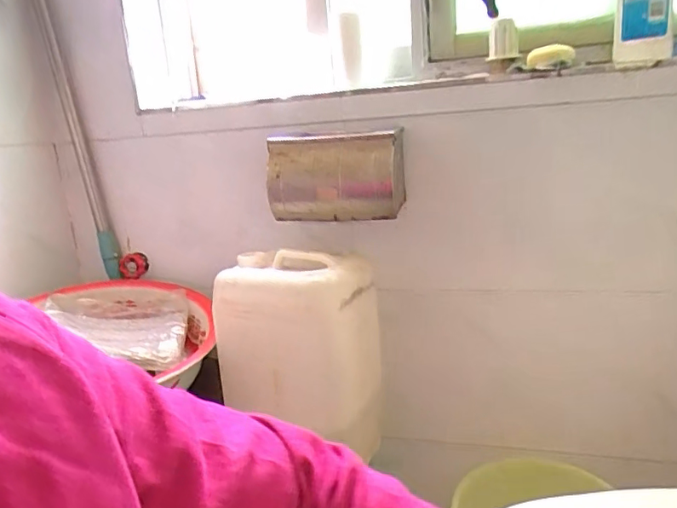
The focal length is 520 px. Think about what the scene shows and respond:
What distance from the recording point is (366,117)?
0.927 m

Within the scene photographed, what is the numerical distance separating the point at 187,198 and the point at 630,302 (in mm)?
873

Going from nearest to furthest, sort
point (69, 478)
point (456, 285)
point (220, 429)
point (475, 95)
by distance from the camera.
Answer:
point (69, 478) → point (220, 429) → point (475, 95) → point (456, 285)

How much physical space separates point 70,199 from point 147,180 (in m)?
0.157

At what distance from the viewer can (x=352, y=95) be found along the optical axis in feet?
2.954

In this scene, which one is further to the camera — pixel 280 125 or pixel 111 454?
pixel 280 125

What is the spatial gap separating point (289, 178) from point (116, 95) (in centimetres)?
44.5

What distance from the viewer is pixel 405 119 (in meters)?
0.905

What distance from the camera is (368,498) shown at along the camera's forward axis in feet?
1.099

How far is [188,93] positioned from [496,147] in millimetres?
655

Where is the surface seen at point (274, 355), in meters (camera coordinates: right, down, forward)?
(-0.093, 0.149, 0.765)

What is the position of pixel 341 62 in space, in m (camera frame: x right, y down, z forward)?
(0.007, -0.414, 1.135)

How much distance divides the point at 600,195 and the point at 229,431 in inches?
33.75

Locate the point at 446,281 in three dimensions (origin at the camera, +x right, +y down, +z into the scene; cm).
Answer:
(19.8, 5.1, 95.7)

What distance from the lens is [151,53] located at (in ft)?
3.392

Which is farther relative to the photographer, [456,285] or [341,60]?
[341,60]

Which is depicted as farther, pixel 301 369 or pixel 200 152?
pixel 200 152

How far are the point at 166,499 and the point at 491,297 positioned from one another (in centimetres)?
78.9

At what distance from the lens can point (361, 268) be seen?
0.797 m

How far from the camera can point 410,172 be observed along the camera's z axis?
3.582 ft

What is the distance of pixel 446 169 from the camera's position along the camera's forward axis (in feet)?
3.444

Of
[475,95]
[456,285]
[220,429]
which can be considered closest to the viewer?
[220,429]

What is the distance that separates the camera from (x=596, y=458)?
919 mm
